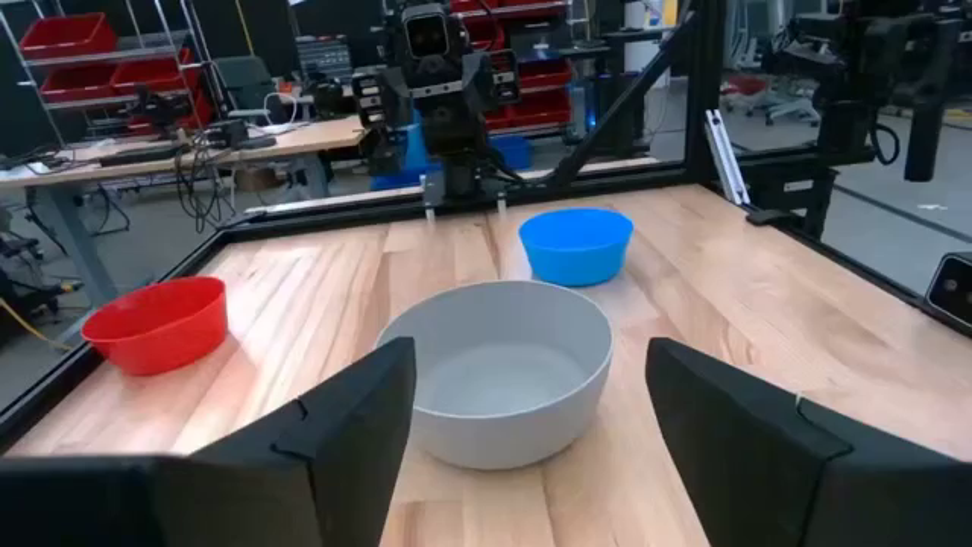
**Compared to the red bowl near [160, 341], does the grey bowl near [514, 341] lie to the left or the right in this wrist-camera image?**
right

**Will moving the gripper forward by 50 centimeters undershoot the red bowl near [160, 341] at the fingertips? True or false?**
false

